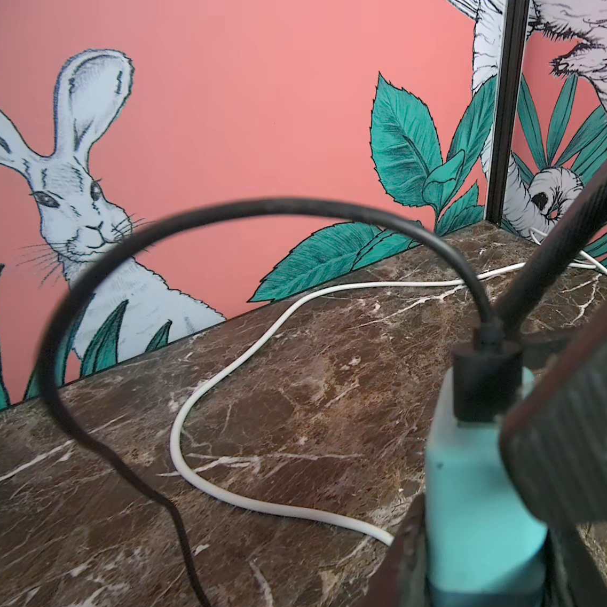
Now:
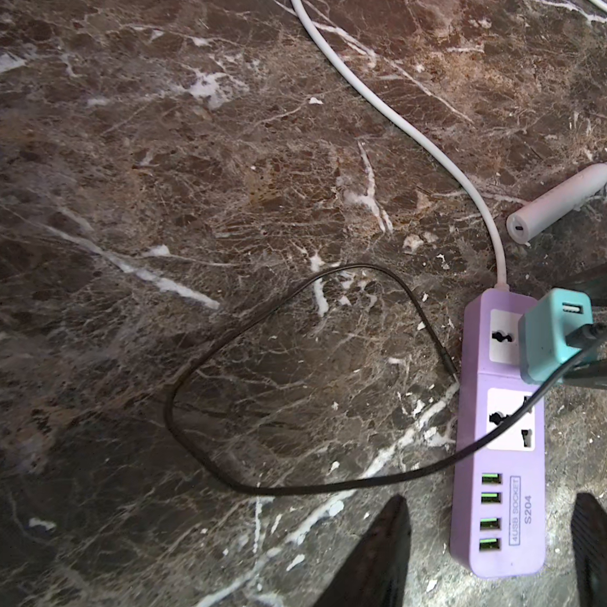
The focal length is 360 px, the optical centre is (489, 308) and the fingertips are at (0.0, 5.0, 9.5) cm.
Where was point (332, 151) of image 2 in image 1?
[221, 594]
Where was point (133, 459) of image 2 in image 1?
out of view
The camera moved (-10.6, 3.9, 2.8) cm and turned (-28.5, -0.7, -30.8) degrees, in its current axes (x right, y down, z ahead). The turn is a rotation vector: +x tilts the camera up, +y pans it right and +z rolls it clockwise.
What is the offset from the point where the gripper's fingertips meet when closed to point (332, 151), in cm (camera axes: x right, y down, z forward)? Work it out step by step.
Same point in image 1: (221, 594)
Lens distortion: small
With the camera's turn undone = (221, 594) rotated by (28.5, 0.7, 30.8) degrees = (212, 237)
Parallax in x = 212 - 332 = -120 px
Pixels from centre = 212 - 489 = -277 px
Depth = (focal length × move right - pixels from centre × move ahead) / parallax = (360 × (-10.6) - (-277) × 2.8) / (-120) = (-3816 - (-775.6)) / (-120) = -3040.4 / (-120) = 25.3 cm
Right of the camera ≈ -11.0 cm
Down from the camera ≈ -10.4 cm
Offset = (right, down, depth) - fingertips = (-11.0, -10.4, 25.3) - (0.0, 5.0, 9.5) = (-11.0, -15.4, 15.8) cm
Between the fingers? no
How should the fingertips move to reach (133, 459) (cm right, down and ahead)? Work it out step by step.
Same point in image 1: out of view, so can't triangulate
Estimated depth ≈ 17.2 cm
Right of the camera ≈ -17.0 cm
Down from the camera ≈ 6.8 cm
Offset = (right, down, depth) - fingertips = (-17.0, 6.8, 17.2) - (0.0, 5.0, 9.5) = (-17.0, 1.8, 7.7) cm
Between the fingers? no
